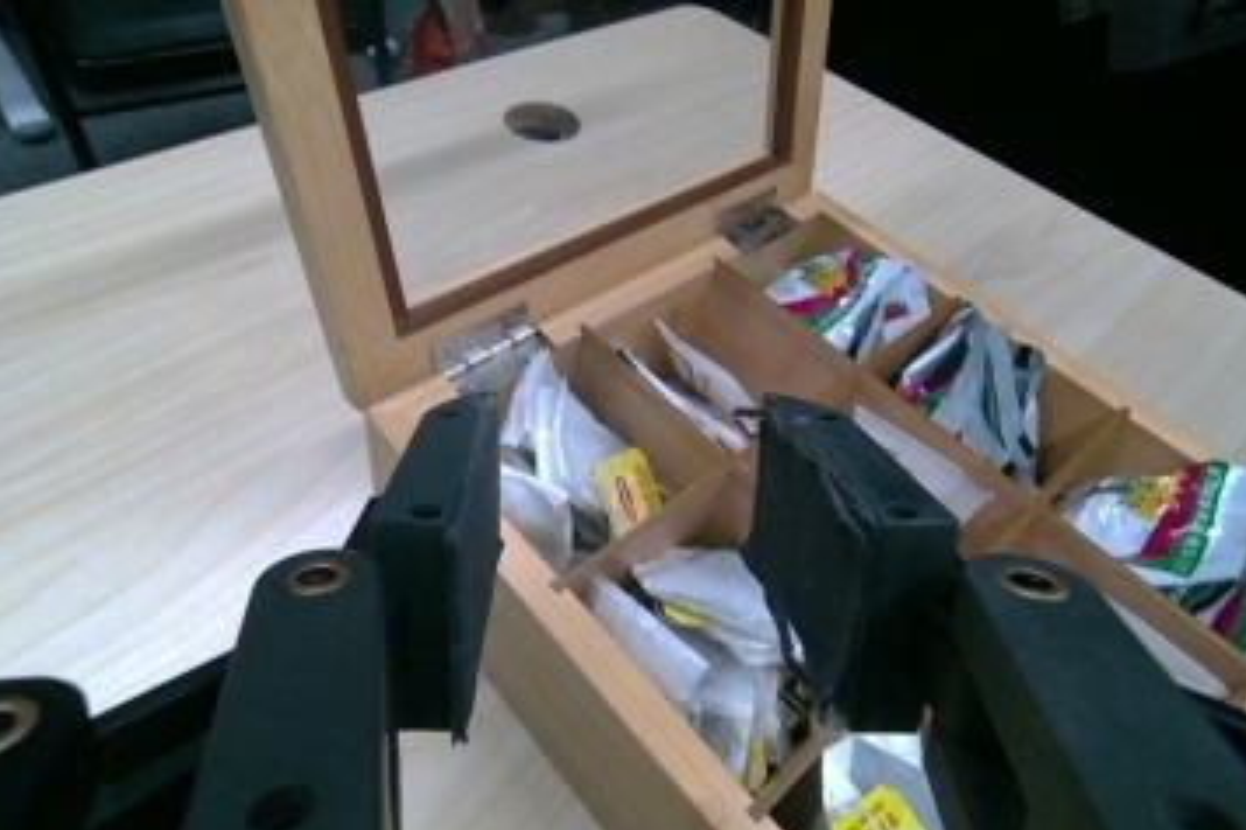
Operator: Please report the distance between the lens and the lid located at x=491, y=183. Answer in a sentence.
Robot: I'd estimate 245 millimetres.
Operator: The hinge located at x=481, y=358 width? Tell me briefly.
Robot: Something like 21 millimetres.
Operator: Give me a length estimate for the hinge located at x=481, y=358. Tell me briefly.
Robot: close to 34 millimetres
